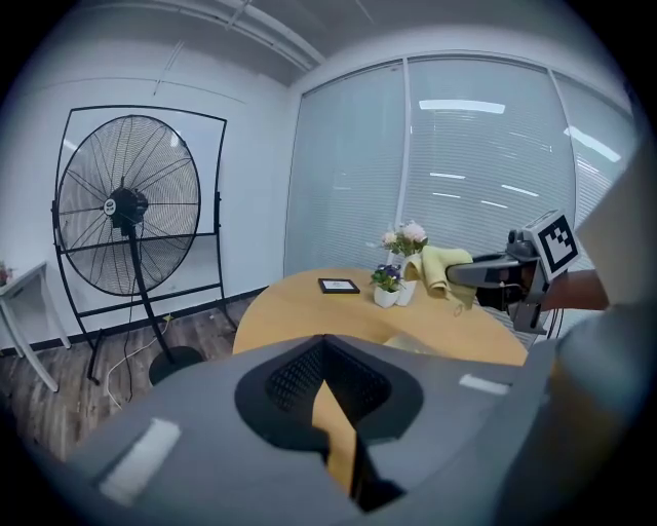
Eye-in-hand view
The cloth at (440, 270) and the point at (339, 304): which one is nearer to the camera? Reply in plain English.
Between the point at (339, 304) and the cloth at (440, 270), the nearer to the camera turns out to be the cloth at (440, 270).

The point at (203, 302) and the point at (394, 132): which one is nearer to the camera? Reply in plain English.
Between the point at (394, 132) and the point at (203, 302), the nearer to the camera turns out to be the point at (394, 132).

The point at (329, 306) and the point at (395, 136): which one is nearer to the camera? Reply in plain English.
Between the point at (395, 136) and the point at (329, 306), the nearer to the camera turns out to be the point at (329, 306).

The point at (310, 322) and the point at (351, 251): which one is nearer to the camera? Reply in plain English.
Between the point at (351, 251) and the point at (310, 322), the nearer to the camera turns out to be the point at (310, 322).

